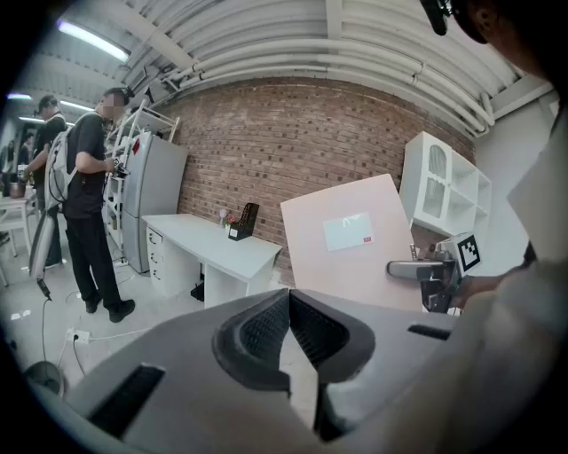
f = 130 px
Between pixel (201, 263) and pixel (230, 306), the lens is nearest to pixel (230, 306).
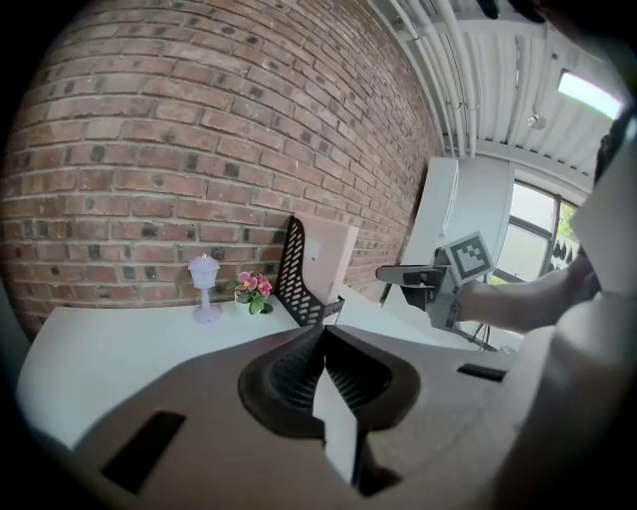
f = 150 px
Between pixel (316, 306) and pixel (281, 203), the lens is nearest to pixel (316, 306).
